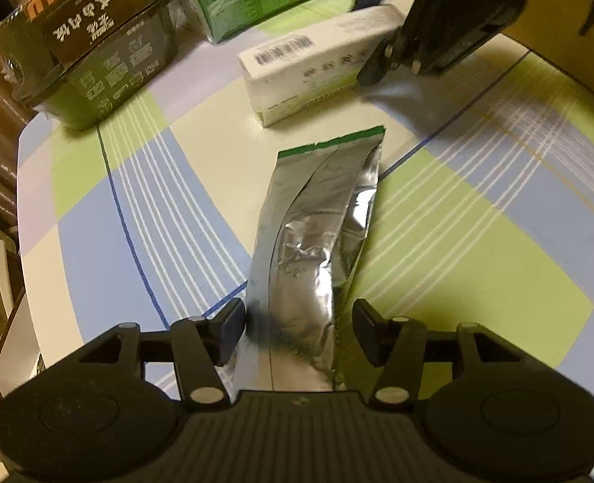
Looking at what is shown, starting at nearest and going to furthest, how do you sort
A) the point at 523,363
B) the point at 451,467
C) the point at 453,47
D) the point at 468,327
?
the point at 451,467, the point at 523,363, the point at 468,327, the point at 453,47

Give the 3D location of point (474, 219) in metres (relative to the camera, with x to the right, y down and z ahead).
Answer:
(0.112, -0.013, 0.179)

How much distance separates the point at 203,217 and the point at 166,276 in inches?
1.86

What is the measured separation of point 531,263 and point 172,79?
35.6cm

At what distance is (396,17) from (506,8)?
9.8 centimetres

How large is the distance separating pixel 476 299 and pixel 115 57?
34.4 centimetres

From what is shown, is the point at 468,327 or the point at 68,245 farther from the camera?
the point at 68,245

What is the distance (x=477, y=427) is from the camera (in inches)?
1.88

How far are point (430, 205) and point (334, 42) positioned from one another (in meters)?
0.123

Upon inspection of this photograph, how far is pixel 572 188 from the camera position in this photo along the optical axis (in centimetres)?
17.1

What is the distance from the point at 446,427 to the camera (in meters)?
0.050

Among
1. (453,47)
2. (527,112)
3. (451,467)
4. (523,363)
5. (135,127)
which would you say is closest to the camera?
(451,467)

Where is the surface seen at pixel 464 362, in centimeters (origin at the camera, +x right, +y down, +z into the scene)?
(4.3, 3.1, 7.0)

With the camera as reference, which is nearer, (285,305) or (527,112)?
(285,305)

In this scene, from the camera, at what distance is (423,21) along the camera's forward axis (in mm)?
134

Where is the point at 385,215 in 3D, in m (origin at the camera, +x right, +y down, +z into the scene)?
(0.054, -0.016, 0.191)

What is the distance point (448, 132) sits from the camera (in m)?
0.207

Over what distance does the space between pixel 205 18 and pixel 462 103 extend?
0.851 ft

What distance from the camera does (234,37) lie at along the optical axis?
29.7cm

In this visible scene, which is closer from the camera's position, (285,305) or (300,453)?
(300,453)

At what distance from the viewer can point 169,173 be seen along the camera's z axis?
0.765 feet

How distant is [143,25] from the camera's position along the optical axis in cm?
22.0

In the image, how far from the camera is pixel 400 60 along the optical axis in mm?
170
